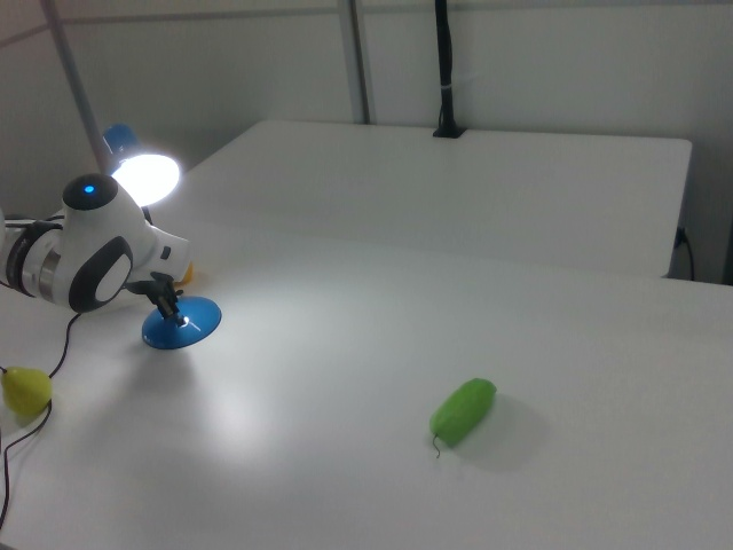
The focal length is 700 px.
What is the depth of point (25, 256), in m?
0.899
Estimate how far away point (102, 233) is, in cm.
90.4
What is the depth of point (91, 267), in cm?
89.4
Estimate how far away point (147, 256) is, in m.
1.006
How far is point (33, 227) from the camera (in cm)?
92.7
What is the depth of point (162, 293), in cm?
110.3
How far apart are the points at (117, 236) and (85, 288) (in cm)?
8.2
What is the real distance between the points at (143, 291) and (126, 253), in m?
0.155
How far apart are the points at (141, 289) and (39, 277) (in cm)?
19.1
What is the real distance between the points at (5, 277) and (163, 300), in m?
0.252
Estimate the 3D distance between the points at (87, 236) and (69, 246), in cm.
2.6
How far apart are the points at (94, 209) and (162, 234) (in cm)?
15.6
